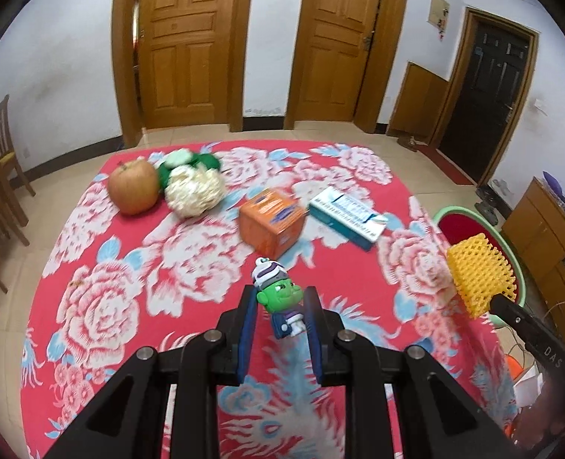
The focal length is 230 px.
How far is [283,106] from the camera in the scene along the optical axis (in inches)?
66.35

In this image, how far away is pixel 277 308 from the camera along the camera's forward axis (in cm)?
11.0

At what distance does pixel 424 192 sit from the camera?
4.703 feet

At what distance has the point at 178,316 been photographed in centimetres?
17.1

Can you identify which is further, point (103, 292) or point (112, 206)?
point (112, 206)

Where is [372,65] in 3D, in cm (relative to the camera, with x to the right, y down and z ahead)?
(88.4, -162.2, 170.7)

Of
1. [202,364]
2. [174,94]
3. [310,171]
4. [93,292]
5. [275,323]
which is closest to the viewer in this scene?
[202,364]

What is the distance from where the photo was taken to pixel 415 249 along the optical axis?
25.7 centimetres

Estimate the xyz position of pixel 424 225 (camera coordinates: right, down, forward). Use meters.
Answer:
(0.210, -0.007, 0.293)

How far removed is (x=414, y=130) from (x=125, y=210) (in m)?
2.82

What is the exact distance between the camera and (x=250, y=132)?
1.74 metres

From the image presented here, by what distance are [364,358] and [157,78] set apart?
215.4 centimetres

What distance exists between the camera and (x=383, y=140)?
202.9cm

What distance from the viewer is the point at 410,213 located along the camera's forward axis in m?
0.31

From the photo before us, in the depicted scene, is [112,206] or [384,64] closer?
[112,206]

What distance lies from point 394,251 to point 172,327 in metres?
0.25

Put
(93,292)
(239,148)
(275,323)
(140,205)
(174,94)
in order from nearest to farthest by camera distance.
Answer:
(275,323), (93,292), (140,205), (239,148), (174,94)

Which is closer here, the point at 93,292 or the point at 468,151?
the point at 93,292

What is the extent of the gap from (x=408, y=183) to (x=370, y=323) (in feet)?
5.29

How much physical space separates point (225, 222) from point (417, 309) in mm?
230

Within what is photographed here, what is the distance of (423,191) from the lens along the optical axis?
4.722 ft

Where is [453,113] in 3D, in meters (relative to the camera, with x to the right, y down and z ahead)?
(2.053, -1.408, 1.911)

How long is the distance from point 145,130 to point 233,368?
225.8 centimetres
